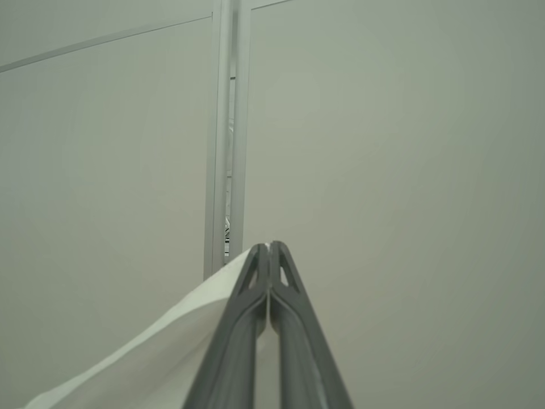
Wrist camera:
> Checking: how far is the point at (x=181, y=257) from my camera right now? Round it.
21 inches
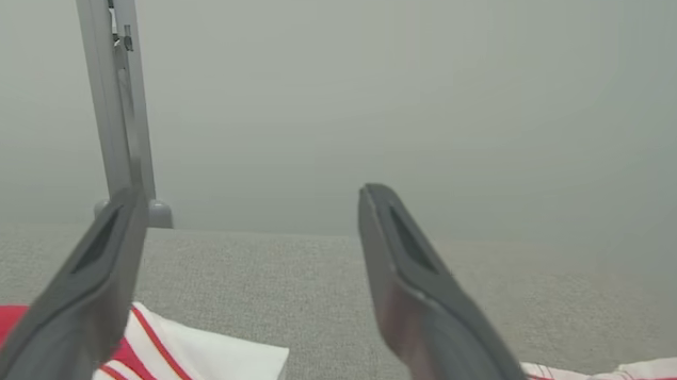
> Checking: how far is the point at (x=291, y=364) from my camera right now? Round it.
13 inches
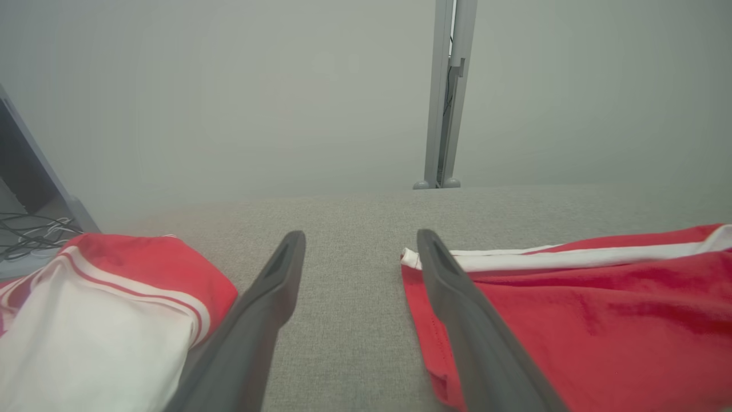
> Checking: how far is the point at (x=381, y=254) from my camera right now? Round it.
11 inches
